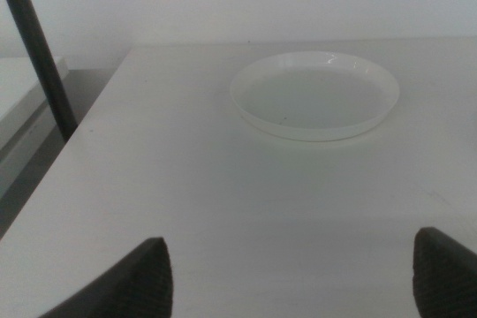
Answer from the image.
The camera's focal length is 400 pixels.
Input: The dark pole is the target. How far do I shift sideways and vertically to align?
Output: 23.1 centimeters left and 1.9 centimeters up, then it's aligned.
Input: How far does the dark pole lie from the point of view of this shot?
Output: Looks like 37.7 centimeters.
